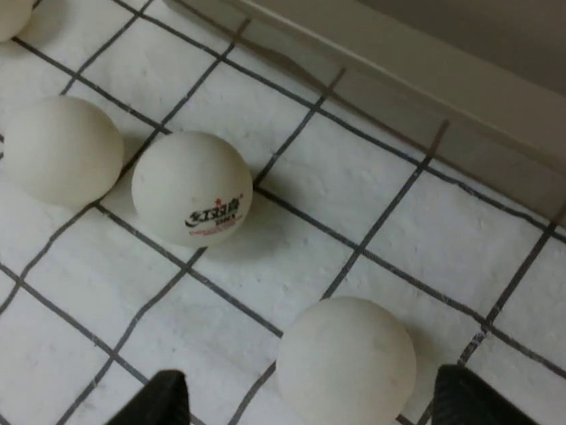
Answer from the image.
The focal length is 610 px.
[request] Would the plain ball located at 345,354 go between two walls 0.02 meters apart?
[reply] No.
